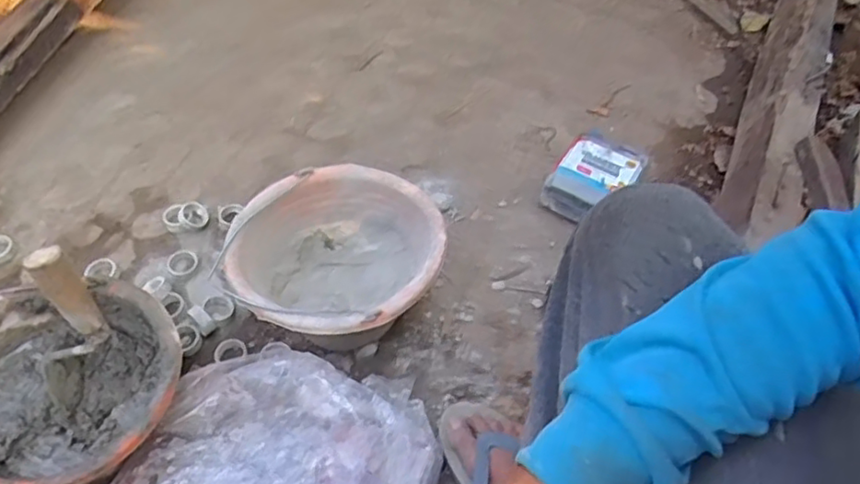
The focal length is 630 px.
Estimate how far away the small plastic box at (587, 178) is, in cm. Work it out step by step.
Opposite edges: (618, 145), (564, 218)
True size ~ 15.1 cm
Size in pixels = sqrt((618 - 564)**2 + (218 - 145)**2) = 91 px
Depth = focal length * true size / size in pixels = 630 * 15.1 / 91 = 104.5 cm
